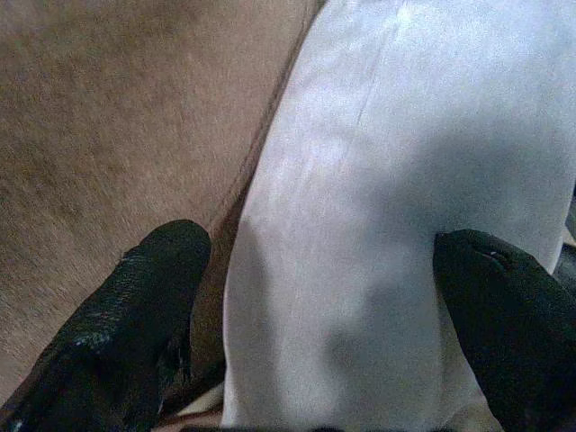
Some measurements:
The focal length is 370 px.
Question: What's the camera depth reading for the point at 535,157? No need to be exact. Reply in plain English.
Answer: The distance between the lens and the point at 535,157 is 111 mm.

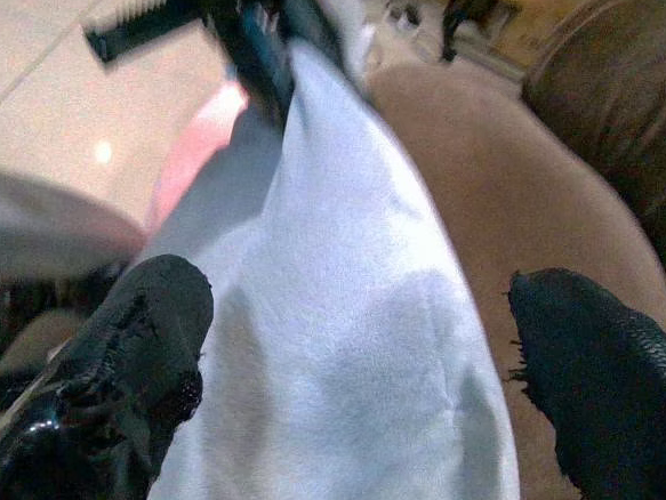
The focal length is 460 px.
Question: What's the camera depth reading for the point at 446,98? No need to be exact. Reply in plain English.
Answer: The distance between the lens and the point at 446,98 is 558 mm.

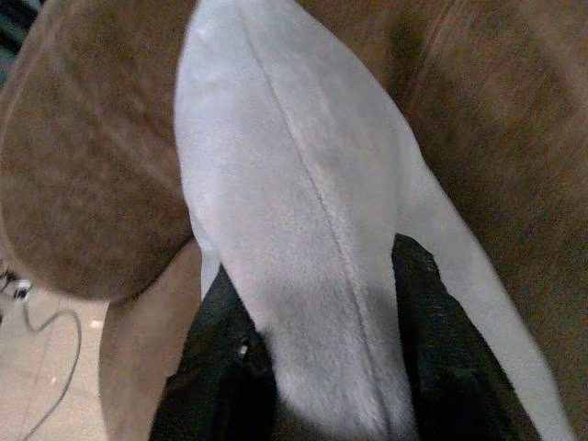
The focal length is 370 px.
Question: What's the camera depth reading for the point at 569,289? No need to be exact. Reply in plain English.
Answer: The distance between the lens and the point at 569,289 is 175 mm.

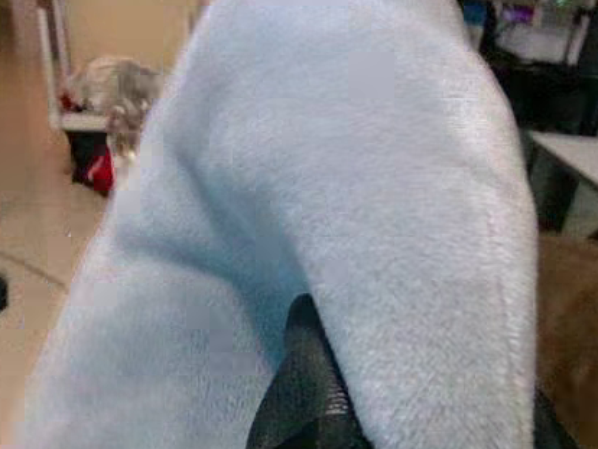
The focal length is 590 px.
Question: What's the camera depth reading for the point at 288,207? No need to be exact. Reply in plain English.
Answer: The distance between the lens and the point at 288,207 is 79 mm.

